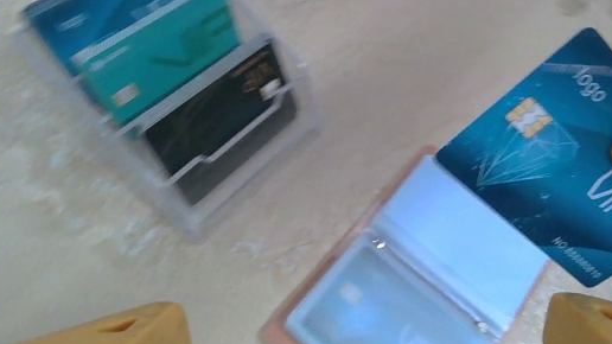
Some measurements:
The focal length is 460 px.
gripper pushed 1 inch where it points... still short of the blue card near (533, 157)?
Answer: yes
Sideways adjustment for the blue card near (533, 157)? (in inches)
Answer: right: 2.0 inches
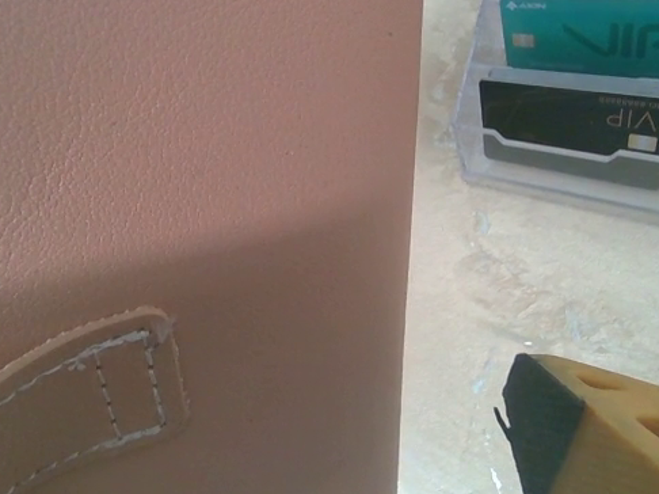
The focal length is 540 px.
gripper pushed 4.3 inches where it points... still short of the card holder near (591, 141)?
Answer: yes
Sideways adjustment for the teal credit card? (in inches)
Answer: right: 6.1 inches
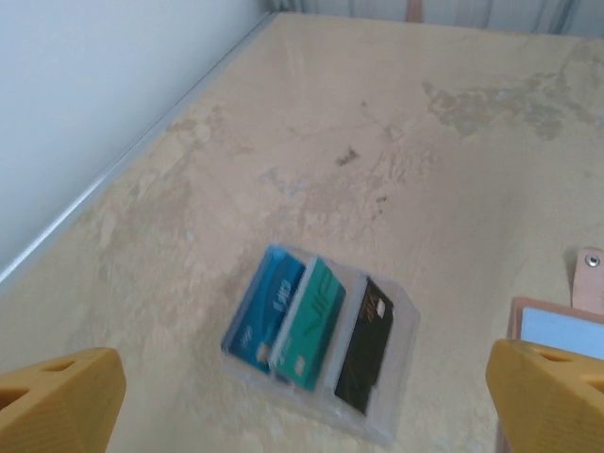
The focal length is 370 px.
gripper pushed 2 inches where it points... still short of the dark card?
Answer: yes
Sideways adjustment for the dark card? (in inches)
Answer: right: 1.6 inches
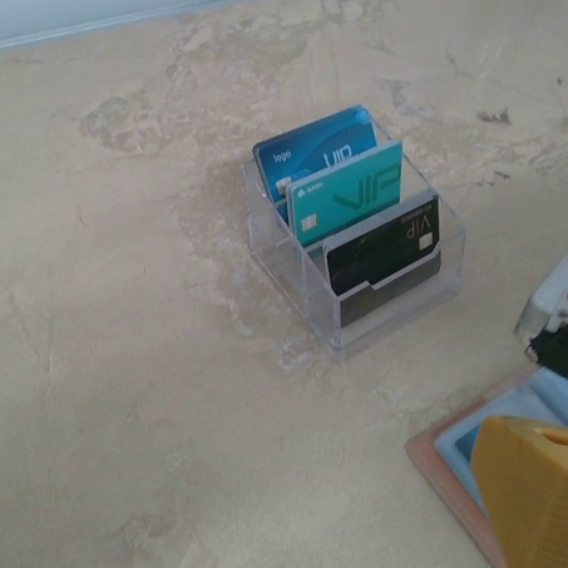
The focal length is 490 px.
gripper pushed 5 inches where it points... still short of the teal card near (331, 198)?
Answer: yes
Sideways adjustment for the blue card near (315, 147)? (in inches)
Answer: right: 2.2 inches
